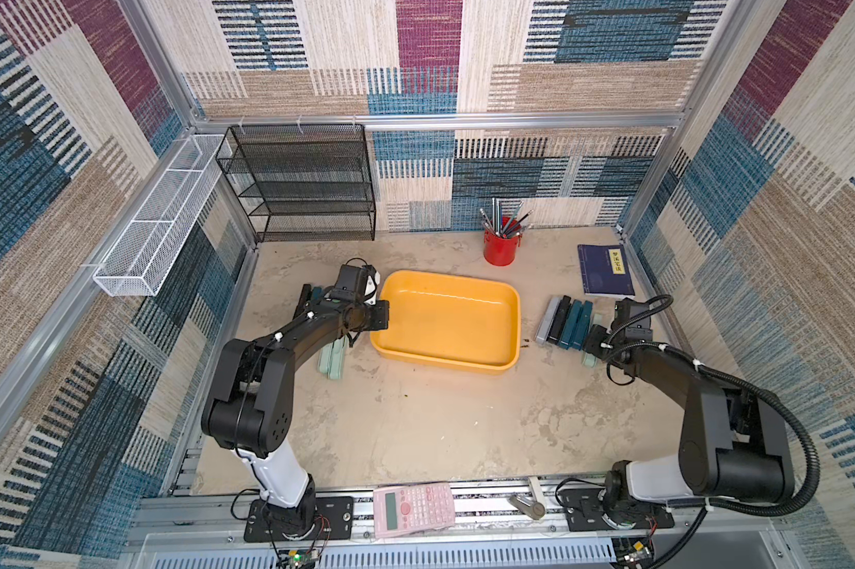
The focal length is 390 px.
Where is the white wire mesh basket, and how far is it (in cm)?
(140, 256), 72.2 cm
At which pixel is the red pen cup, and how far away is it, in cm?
(499, 250), 111.5 cm
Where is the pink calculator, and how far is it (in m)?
(405, 507), 0.751 m
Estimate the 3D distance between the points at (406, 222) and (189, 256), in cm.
60.2
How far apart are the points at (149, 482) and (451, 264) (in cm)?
86.3
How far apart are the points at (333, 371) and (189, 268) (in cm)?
42.9
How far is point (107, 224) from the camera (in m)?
0.703
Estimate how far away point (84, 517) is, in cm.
64.8
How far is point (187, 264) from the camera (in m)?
0.936
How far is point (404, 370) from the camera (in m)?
0.940
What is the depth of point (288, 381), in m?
0.495
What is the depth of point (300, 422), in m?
0.869
